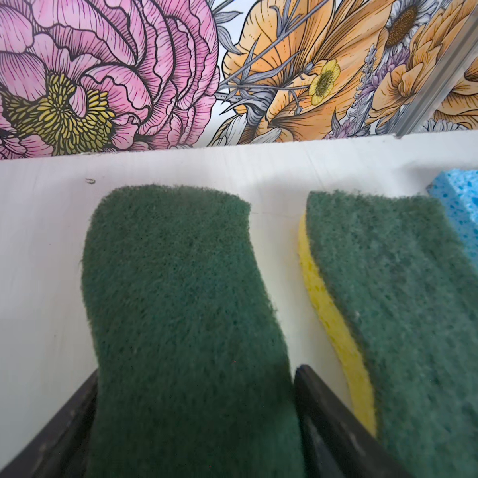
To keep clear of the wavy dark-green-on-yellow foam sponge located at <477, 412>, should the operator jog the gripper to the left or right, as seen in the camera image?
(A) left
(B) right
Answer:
A
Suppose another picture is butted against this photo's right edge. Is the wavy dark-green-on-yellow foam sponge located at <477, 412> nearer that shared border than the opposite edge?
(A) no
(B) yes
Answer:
B
